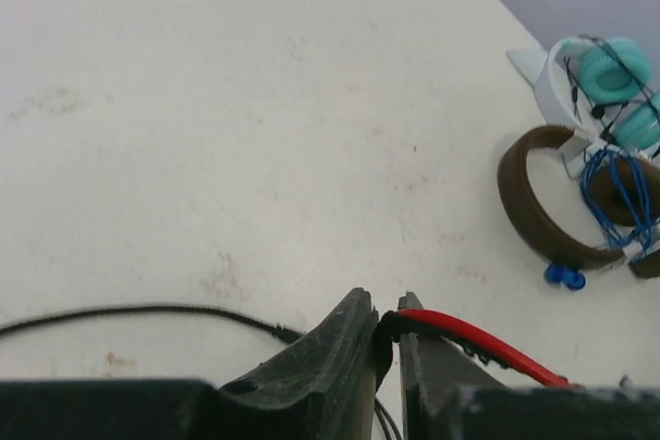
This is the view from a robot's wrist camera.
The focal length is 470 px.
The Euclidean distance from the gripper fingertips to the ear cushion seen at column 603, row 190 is 16 in.
